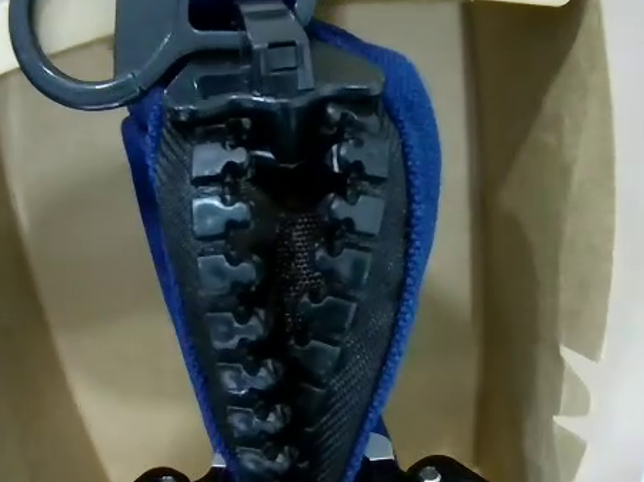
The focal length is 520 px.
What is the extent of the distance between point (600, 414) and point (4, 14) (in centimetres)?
29.8

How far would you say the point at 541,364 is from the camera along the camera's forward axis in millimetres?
154

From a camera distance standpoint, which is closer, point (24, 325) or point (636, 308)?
point (24, 325)

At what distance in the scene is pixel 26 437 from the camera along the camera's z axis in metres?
0.16

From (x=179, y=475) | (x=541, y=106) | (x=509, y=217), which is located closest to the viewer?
(x=179, y=475)

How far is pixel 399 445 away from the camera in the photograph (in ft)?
0.74

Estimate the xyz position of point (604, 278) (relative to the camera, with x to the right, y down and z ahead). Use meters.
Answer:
(0.072, 0.009, 0.119)

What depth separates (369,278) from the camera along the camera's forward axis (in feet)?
0.24

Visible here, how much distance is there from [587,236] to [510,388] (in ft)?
0.27

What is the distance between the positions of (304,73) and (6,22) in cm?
6.3

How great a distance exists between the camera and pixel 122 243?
18.3cm

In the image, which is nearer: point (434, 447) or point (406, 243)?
point (406, 243)

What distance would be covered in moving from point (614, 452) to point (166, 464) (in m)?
0.25

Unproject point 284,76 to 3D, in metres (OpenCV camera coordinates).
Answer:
(-0.005, -0.024, 0.073)

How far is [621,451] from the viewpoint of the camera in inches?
9.94

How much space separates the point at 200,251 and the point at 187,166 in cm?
1.2

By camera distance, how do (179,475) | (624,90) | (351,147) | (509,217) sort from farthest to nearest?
(624,90), (509,217), (179,475), (351,147)

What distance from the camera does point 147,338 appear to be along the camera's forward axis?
19.6cm

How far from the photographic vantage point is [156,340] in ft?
0.64

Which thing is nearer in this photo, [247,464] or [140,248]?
[247,464]

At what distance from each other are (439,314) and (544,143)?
9.3 centimetres

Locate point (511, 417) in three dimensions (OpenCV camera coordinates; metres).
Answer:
(0.073, 0.066, 0.181)

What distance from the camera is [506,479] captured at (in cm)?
18.8
